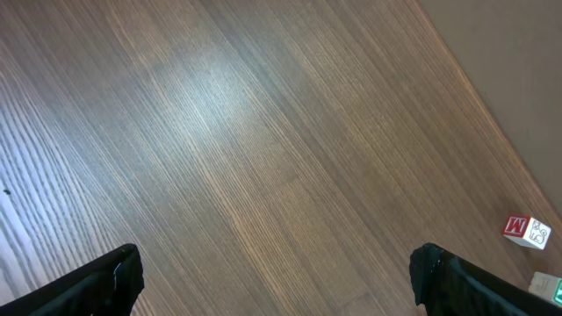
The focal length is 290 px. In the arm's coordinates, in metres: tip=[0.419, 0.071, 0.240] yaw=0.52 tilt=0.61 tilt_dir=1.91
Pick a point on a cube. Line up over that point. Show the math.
Cube: pixel (525, 231)
Going straight down, the gripper lands at: (253, 216)
Gap right in the image ≈ 0.332 m
Gap up in the image ≈ -0.016 m
Image right, in the arm's axes = (cos(yaw), sin(yaw)) = (cos(0.52), sin(0.52)) = (0.868, 0.497)
Image up, in the arm's axes = (-sin(yaw), cos(yaw)) = (-0.497, 0.868)
Move = gap right × image right + gap up × image up = 0.332 × (0.868, 0.497) + (-0.016) × (-0.497, 0.868) = (0.296, 0.151) m
Target = tip + move = (0.419, 0.071) + (0.296, 0.151) = (0.715, 0.222) m
Distance to move = √(0.296² + 0.151²) = 0.332 m
Lined up to begin with (within 0.02 m)? 0.332 ≥ 0.02, so no
